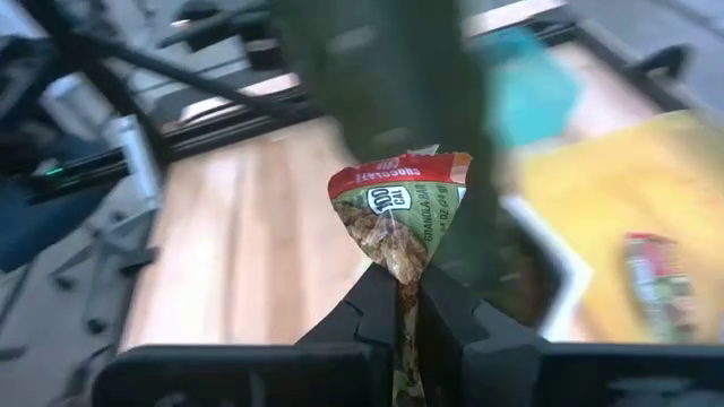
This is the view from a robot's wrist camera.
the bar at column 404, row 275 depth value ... 8.9cm
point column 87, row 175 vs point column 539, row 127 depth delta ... 17.7cm
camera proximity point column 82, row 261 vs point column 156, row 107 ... Point column 156, row 107
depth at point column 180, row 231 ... 53.3cm
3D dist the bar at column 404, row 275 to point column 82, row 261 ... 207.8cm
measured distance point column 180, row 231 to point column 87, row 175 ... 27.5cm
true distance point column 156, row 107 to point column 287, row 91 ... 22.6cm
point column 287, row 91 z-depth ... 68.5cm
